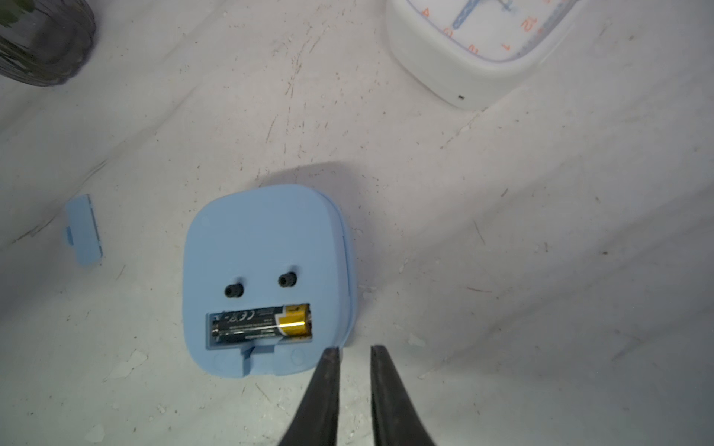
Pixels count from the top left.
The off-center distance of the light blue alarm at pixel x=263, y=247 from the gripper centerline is 4.7 cm to the left.
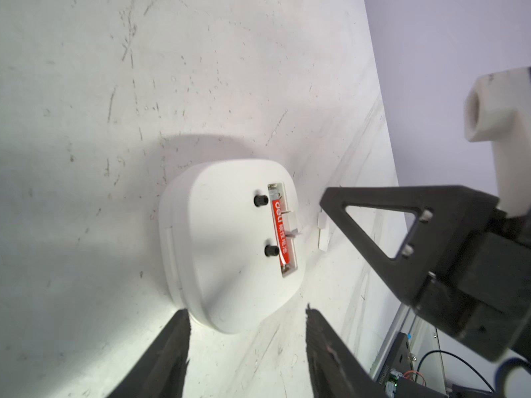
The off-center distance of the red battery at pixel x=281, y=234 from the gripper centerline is 2.0 cm to the right.
